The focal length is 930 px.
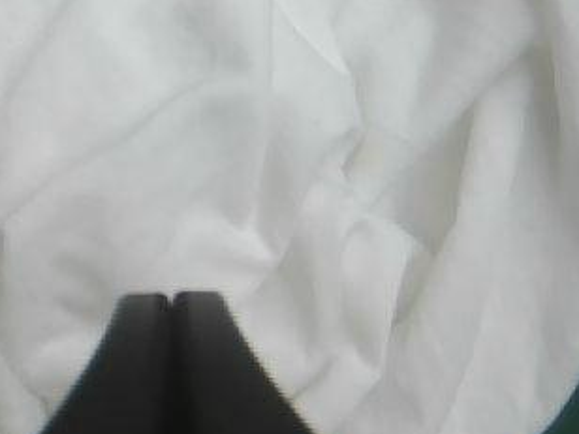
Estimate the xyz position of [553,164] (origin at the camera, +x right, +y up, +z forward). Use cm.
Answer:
(7.1, 1.5, 26.7)

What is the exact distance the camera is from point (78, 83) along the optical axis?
22.7 centimetres

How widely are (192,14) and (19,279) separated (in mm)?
77

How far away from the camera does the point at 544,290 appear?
0.27 m

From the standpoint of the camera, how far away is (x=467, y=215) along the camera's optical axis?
0.26 meters

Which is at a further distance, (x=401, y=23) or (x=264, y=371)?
(x=401, y=23)

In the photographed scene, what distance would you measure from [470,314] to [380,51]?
0.248 ft

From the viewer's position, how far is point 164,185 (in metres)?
0.22

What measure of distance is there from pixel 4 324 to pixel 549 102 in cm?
15.8

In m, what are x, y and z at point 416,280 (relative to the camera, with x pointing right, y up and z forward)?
(0.034, -0.017, 0.264)

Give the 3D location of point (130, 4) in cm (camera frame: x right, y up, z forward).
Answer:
(-3.9, 5.3, 22.6)

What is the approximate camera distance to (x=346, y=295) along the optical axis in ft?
0.84

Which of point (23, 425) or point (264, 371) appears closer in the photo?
point (264, 371)

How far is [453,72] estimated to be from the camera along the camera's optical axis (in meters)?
0.26

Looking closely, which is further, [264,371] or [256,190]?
[256,190]

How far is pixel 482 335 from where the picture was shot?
268 millimetres

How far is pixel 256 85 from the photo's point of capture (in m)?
0.23

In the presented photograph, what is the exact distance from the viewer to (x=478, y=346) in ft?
0.88

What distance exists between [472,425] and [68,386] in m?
0.11

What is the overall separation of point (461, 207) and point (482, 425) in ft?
0.19
